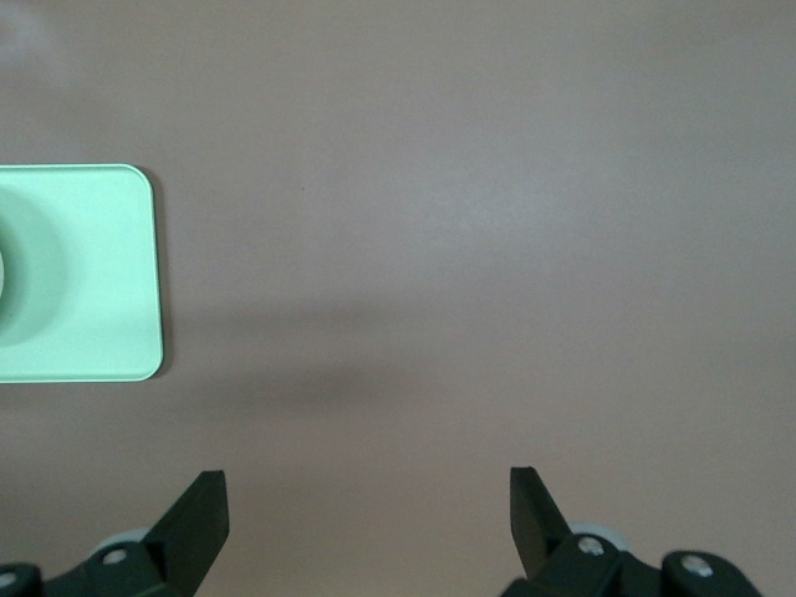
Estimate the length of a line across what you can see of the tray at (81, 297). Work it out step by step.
Physical size ~ 26.6 cm
Opposite edges: (79, 166), (81, 381)
Size in pixels = sqrt((81 - 79)**2 + (381 - 166)**2) = 215 px
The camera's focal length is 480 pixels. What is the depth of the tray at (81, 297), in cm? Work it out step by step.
Depth = focal length * physical size / size in pixels = 480 * 26.6 / 215 = 59.4 cm
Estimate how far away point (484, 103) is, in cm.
57.0
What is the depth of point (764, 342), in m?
0.595
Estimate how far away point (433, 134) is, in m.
0.574
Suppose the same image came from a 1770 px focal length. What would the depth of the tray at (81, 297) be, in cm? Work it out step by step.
Depth = focal length * physical size / size in pixels = 1770 * 26.6 / 215 = 219.0 cm
